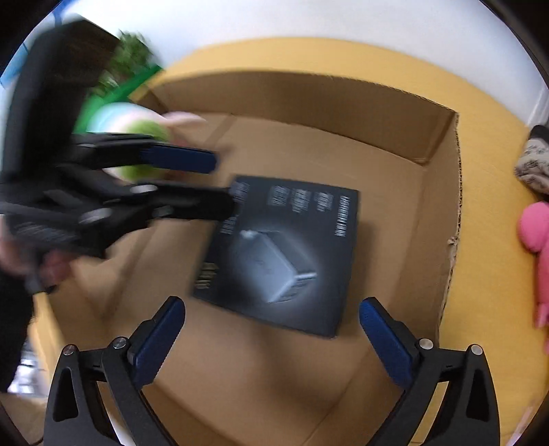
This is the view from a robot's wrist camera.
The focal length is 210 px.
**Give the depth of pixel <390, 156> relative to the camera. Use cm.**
~18.9 centimeters

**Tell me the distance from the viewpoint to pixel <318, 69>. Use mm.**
~152 millimeters

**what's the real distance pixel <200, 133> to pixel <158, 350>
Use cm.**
~27.8 centimeters

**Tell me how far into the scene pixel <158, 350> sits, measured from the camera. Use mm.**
~67 millimeters

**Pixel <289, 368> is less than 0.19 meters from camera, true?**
yep

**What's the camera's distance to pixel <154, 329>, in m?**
~0.070 meters

